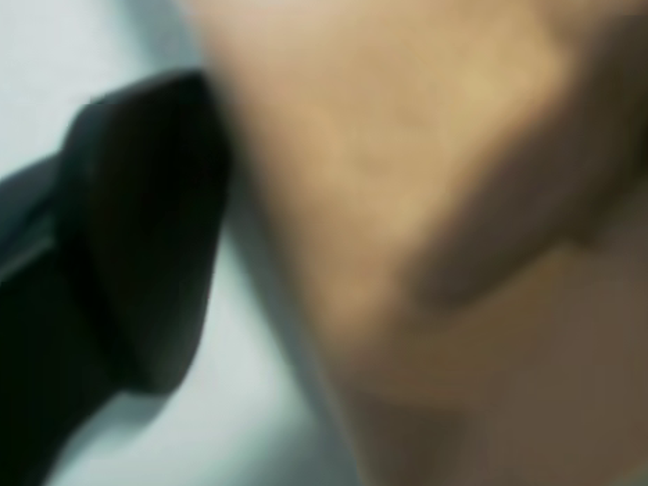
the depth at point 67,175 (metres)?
0.078m or so.
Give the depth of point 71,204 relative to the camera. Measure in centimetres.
Roughly 7.7cm from the viewpoint.
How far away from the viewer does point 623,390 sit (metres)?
The camera is 0.098m from point 623,390.
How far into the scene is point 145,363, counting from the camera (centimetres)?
The depth is 8.7cm.
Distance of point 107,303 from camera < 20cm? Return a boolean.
true
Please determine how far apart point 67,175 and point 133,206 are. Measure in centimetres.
They're about 0.8cm apart.
